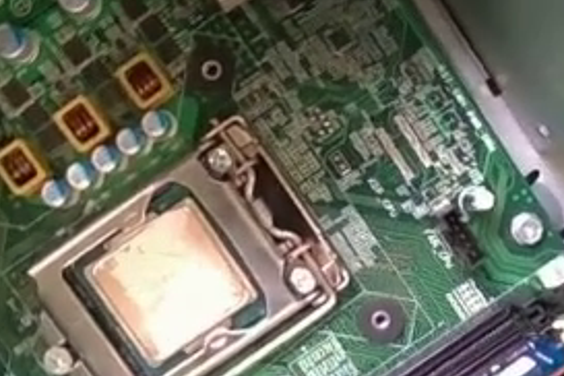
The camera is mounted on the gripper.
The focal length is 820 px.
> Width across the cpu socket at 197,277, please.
6.9cm
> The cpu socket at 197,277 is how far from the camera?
20.0cm
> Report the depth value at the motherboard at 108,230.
19.9cm
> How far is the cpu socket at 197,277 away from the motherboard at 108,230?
2.5cm
